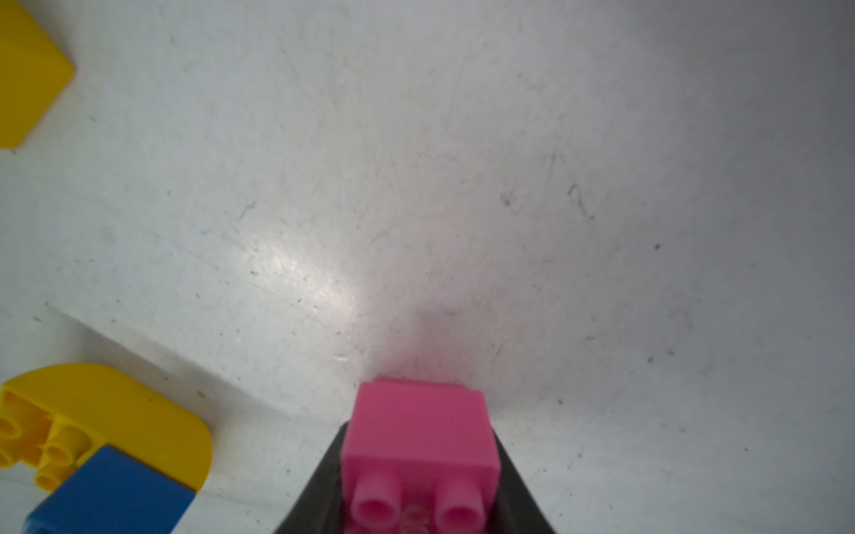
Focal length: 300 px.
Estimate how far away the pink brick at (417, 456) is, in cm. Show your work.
Actual span: about 3.4 cm
Edge pixels: (341, 456), (498, 456)
Span in pixels = 498 - 341 = 157 px
Distance = focal length * actual span / span in pixels = 300 * 3.4 / 157 = 6.5 cm
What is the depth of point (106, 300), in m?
0.093
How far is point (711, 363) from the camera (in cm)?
9.3
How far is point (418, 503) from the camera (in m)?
0.068
